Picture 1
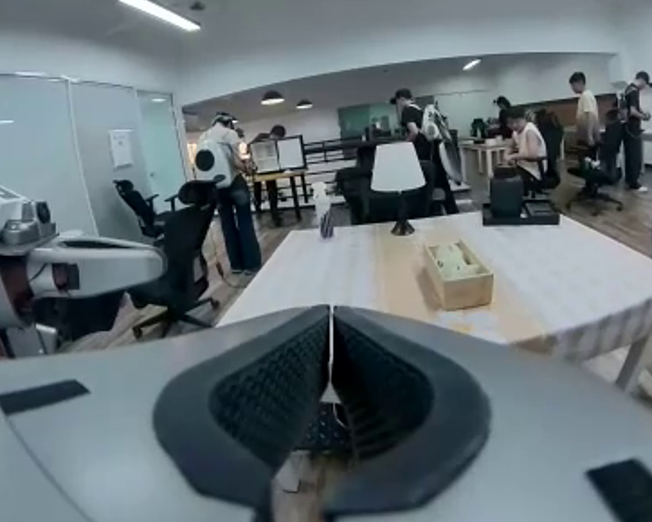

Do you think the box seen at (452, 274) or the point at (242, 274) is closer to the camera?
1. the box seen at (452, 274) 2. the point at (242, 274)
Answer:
1.
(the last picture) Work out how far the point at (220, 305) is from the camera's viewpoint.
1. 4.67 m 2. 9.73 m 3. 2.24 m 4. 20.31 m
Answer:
3.
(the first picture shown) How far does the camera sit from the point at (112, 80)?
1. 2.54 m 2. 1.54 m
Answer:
1.
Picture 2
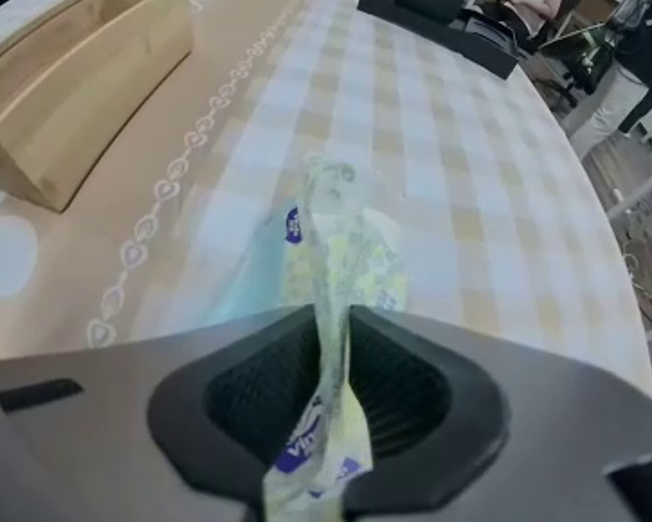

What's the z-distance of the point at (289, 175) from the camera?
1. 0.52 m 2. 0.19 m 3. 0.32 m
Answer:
2.
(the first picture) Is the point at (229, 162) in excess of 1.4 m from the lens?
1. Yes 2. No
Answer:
1.
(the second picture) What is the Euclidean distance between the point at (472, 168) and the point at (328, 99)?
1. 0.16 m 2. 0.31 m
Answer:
1.
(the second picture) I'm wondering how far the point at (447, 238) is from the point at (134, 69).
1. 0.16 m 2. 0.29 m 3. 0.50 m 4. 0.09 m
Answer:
2.
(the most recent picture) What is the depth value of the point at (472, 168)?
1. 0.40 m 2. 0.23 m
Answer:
2.
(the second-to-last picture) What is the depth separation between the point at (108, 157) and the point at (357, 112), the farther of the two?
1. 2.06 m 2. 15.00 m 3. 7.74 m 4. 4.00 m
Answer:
1.
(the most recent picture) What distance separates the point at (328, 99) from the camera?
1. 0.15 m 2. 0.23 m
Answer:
2.
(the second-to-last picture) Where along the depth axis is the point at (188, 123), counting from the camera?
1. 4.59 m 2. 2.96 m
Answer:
1.
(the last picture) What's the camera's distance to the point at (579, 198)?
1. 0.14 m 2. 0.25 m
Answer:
2.
